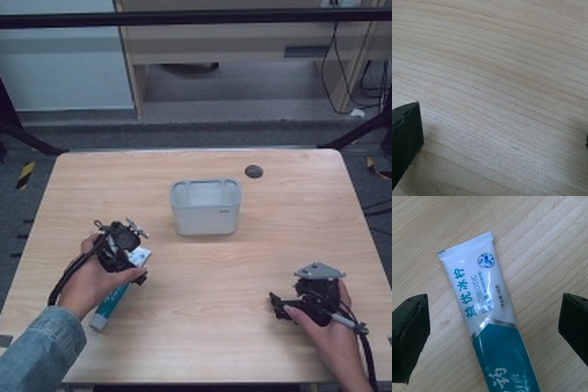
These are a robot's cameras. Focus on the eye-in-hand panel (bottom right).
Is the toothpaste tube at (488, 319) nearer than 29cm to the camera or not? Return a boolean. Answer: true
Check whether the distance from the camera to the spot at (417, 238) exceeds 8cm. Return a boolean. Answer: true
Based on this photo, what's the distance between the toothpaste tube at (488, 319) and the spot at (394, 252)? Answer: 10.5cm
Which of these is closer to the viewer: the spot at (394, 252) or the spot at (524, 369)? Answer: the spot at (524, 369)
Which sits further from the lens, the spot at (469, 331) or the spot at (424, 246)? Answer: the spot at (424, 246)
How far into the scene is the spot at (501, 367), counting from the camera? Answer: 12.0cm
